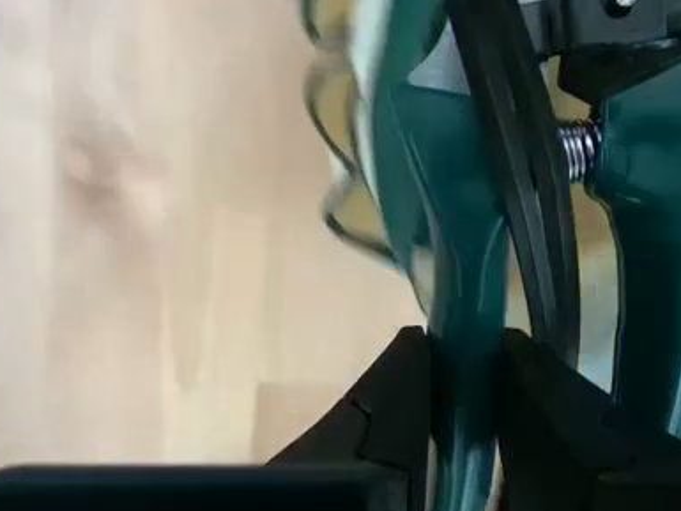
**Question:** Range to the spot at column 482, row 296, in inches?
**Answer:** That's 3.6 in.

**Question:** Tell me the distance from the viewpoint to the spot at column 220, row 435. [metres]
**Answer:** Around 0.299 m.

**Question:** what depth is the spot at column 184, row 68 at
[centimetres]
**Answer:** Depth: 25.5 cm.

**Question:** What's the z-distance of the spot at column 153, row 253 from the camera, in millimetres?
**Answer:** Around 272 mm.

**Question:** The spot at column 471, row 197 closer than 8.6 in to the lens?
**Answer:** Yes.

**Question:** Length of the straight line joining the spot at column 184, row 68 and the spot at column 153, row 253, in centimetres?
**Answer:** Roughly 8.4 cm.

